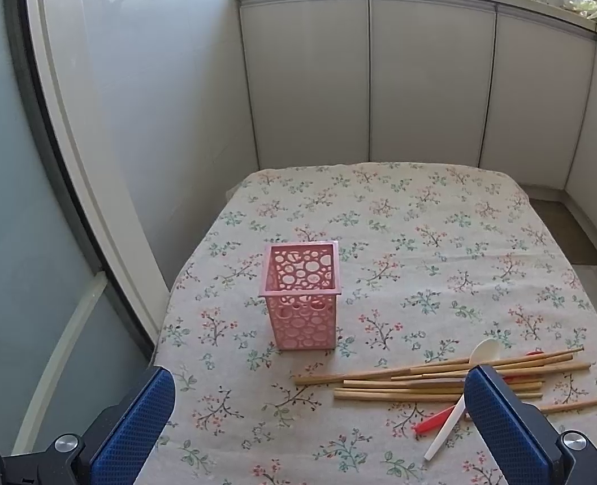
Guess how far point (245, 120) is from the lens. I need it in cm. Leave out the unit.
110.9
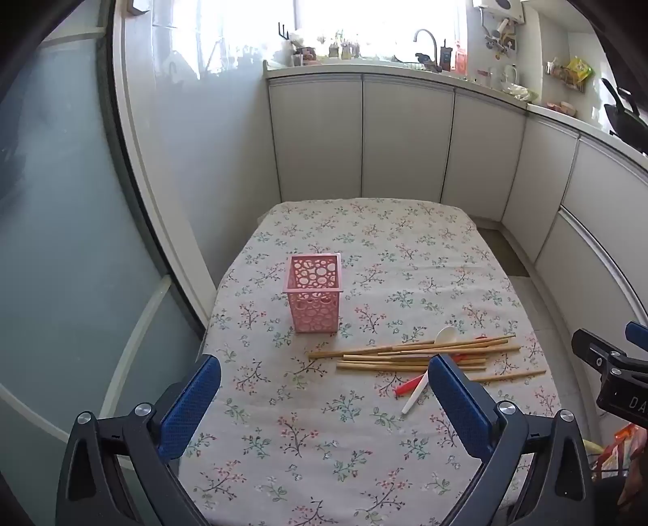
Guess how far point (265, 136) is from the lens. I need it in cm. Leave out the unit.
90.4
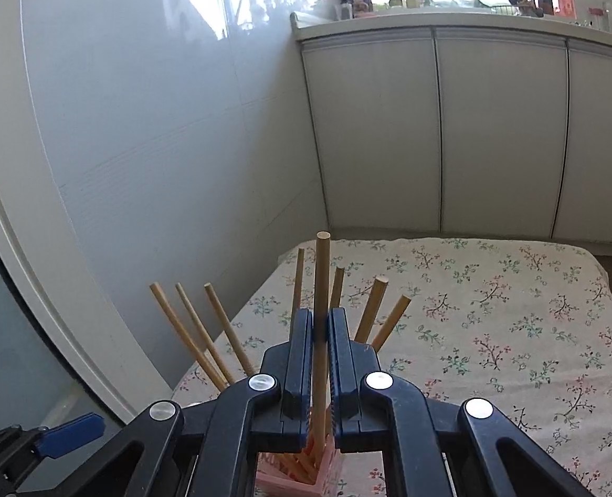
Guess how far point (363, 483) is from the lens. I need it in cm. Leave out the unit.
25.3
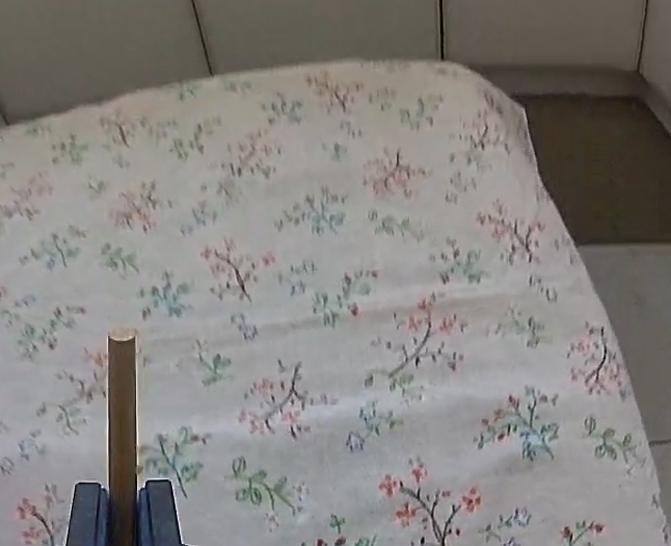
Guess how far point (298, 382) is from the lens. I need it in cm. Leave out the unit.
37.7
